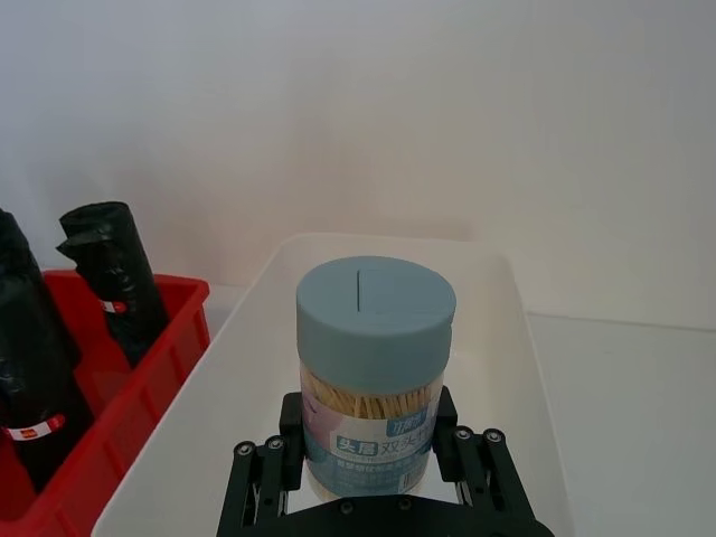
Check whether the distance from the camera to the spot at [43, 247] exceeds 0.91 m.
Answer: no
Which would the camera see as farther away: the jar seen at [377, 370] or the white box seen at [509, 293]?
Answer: white box
